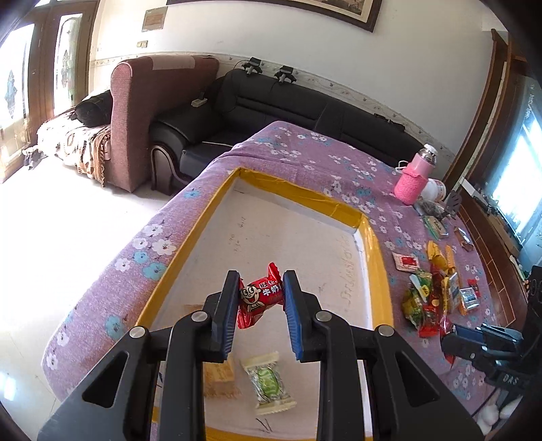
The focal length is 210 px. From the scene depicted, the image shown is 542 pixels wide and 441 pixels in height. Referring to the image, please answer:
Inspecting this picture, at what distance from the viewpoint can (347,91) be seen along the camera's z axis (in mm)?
1330

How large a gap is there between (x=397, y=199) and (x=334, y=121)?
1069 mm

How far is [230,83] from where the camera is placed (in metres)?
1.312

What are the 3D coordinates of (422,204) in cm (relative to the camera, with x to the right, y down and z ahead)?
(49.8, -5.5, 49.8)

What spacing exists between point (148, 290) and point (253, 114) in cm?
145.7

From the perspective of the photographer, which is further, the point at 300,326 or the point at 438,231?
the point at 438,231

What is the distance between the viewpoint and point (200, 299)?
0.598 ft

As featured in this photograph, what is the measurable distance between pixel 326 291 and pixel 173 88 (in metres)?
1.418

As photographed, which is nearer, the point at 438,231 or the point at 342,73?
the point at 438,231

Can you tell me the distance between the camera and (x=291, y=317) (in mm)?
86

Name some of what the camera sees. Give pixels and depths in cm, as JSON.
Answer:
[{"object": "red candy", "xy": [261, 297], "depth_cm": 10.8}, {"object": "tan packet", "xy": [222, 377], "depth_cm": 13.2}]

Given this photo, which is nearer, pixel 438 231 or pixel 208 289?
pixel 208 289

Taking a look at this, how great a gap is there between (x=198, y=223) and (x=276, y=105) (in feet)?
4.637

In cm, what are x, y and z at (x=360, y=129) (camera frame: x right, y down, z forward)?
(73.6, -68.9, 130.8)

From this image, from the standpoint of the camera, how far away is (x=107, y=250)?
920 millimetres

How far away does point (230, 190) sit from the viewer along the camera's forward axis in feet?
0.961

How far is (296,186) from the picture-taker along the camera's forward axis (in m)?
0.307

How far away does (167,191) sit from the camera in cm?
132.6
